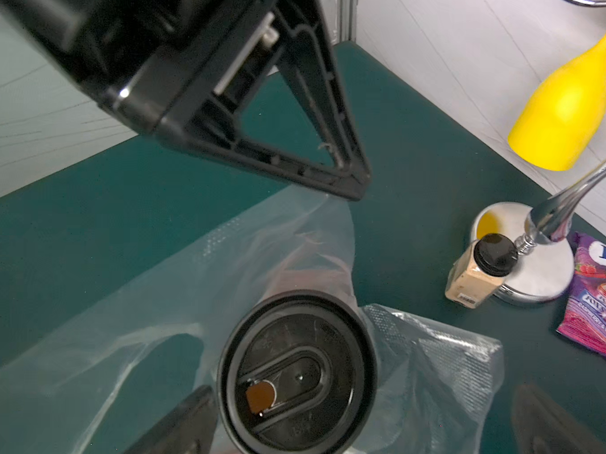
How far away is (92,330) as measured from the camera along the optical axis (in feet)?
1.262

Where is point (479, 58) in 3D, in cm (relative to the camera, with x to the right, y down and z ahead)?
(28.3, -25.3, 44.2)

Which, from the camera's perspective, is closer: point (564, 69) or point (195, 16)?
point (195, 16)

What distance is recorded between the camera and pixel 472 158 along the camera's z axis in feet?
1.587

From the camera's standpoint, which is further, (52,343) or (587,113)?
(52,343)

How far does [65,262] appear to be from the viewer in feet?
1.412

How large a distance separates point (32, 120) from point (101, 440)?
0.381 metres

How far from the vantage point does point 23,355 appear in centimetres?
37.7

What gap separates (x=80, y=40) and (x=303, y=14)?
2.24 inches

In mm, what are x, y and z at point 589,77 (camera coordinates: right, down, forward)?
(288, -141, 256)

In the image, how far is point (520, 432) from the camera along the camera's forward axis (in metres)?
0.073

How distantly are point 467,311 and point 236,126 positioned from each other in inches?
14.74

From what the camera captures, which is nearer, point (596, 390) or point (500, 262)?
point (500, 262)

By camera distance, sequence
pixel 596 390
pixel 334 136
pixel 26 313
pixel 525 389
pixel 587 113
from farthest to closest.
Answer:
1. pixel 26 313
2. pixel 596 390
3. pixel 587 113
4. pixel 334 136
5. pixel 525 389

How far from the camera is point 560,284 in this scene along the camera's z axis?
340mm

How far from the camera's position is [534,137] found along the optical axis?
299 mm

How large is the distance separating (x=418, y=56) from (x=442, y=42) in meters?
0.058

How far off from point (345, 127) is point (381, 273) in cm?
30.7

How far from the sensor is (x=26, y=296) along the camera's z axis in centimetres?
41.1

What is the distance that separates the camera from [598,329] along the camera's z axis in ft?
1.013

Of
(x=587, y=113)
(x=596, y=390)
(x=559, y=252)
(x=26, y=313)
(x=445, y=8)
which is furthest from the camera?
(x=445, y=8)

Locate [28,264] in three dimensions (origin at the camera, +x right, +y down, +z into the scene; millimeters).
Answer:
(-323, 43, 432)

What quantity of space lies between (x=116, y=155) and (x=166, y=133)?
49.9cm
